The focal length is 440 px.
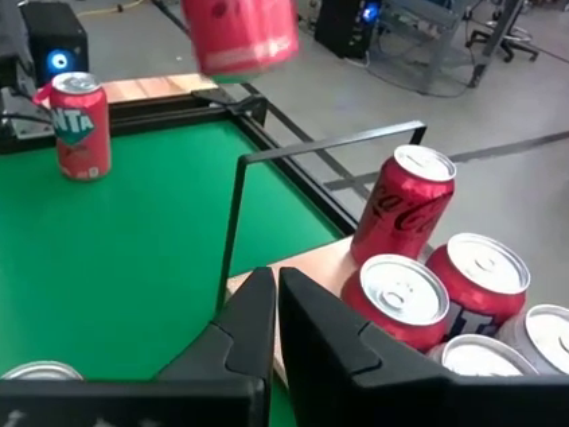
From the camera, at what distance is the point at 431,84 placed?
3.282 meters

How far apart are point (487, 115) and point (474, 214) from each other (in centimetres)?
127.4

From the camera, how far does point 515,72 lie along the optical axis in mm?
3978

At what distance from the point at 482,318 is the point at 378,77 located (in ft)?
10.746

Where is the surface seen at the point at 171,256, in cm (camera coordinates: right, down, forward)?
(-12.5, 4.7, 47.2)

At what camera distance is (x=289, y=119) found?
258.1cm

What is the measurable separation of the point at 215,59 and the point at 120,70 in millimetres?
2735

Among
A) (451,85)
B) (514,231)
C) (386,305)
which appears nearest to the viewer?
(386,305)

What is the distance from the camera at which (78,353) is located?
0.364m

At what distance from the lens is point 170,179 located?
1.889 ft

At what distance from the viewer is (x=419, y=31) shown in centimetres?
338.5

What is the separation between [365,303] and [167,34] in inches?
136.85

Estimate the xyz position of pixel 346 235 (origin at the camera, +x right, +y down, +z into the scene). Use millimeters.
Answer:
(76, 27, 558)

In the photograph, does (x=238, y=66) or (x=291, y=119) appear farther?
(x=291, y=119)

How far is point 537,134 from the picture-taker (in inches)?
119.46

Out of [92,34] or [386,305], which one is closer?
[386,305]

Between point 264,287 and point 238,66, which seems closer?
point 264,287

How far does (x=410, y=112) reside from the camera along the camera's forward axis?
295.8 centimetres

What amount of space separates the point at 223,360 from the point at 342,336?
0.065 feet

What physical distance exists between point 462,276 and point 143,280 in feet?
0.981

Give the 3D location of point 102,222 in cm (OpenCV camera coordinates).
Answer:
(-21.0, 1.1, 49.0)

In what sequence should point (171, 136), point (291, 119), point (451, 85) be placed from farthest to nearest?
point (451, 85), point (291, 119), point (171, 136)

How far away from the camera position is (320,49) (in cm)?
359.7
